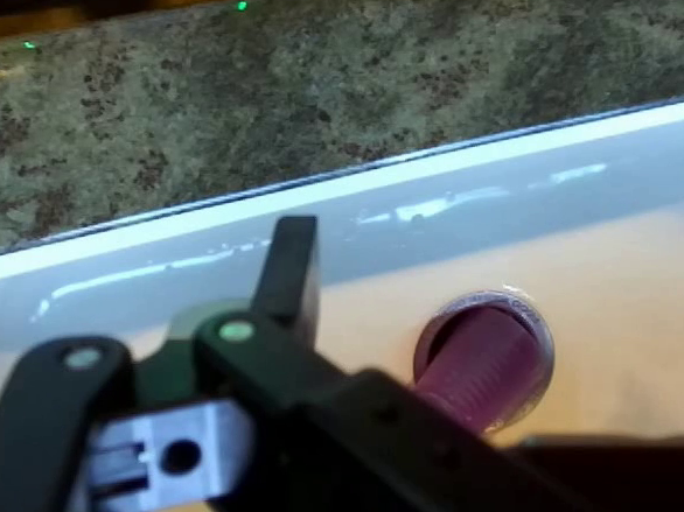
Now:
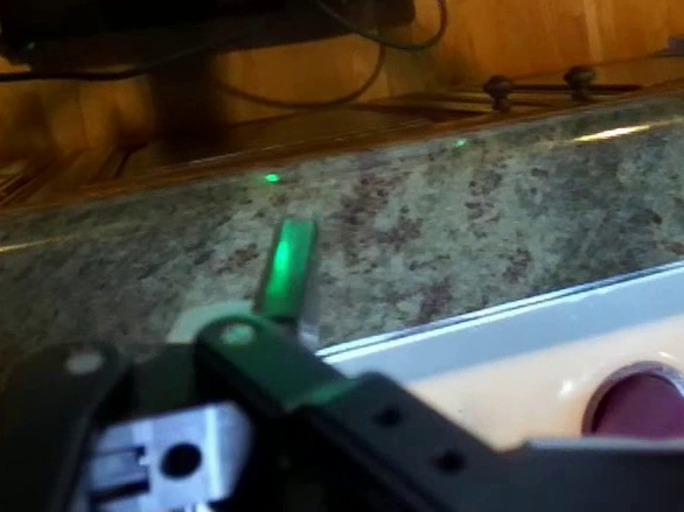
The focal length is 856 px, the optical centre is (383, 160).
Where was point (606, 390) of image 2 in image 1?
[445, 320]
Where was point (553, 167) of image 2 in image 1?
[188, 58]
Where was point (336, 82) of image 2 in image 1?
hidden
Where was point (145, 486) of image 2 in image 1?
on the gripper
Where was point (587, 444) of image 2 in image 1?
on the gripper
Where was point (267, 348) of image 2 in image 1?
on the gripper
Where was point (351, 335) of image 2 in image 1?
out of view
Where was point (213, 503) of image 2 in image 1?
on the gripper
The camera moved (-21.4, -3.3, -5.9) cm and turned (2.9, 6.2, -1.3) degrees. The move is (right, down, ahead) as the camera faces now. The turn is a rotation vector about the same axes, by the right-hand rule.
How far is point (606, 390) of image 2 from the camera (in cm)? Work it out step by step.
Match in image 1: (445, 320)
Lens distortion: small
Corrected for the turn = (445, 320) rotated by (-2.9, -6.2, 1.3) degrees = (348, 365)
Shift in x = 348 − 606 = -258 px
Pixels from centre = 348 − 383 = -35 px
Depth = (focal length × move right − pixels from centre × move ahead) / shift = (856 × (-21.4) − (-35) × (-5.9)) / (-258) = (-18318.4 − 206.5) / (-258) = -18524.9 / (-258) = 71.8 cm
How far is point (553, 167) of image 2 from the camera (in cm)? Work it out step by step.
Match in image 1: (188, 58)
Lens distortion: small
Corrected for the turn = (188, 58) rotated by (-2.9, -6.2, 1.3) degrees = (91, 94)
Shift in x = 91 − 553 = -462 px
Pixels from centre = 91 − 383 = -292 px
Depth = (focal length × move right − pixels from centre × move ahead) / shift = (856 × (-21.4) − (-292) × (-5.9)) / (-462) = (-18318.4 − 1722.8) / (-462) = -20041.2 / (-462) = 43.4 cm
